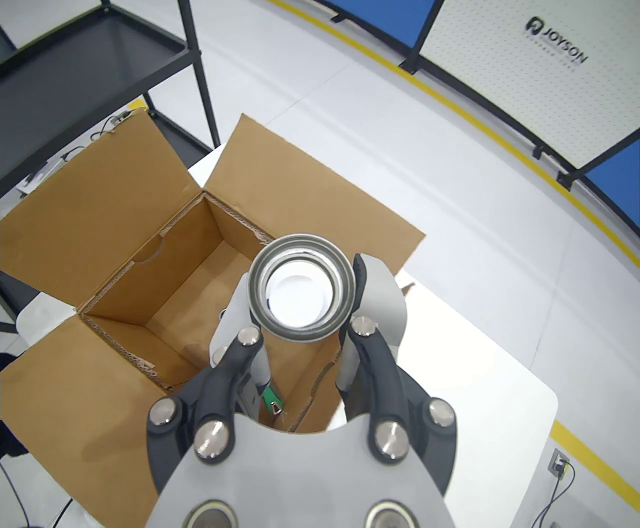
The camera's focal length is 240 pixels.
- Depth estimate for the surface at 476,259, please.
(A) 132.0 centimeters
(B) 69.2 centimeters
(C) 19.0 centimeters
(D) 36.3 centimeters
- (A)
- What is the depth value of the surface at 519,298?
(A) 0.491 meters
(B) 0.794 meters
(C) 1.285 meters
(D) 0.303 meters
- (C)
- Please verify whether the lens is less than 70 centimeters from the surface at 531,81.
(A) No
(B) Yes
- (A)
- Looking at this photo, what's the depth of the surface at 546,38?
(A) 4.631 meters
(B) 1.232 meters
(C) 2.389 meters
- (B)
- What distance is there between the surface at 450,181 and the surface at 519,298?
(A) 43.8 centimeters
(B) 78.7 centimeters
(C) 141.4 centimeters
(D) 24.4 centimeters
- (B)
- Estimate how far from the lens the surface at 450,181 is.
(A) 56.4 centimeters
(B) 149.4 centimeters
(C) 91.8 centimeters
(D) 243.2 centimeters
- (B)
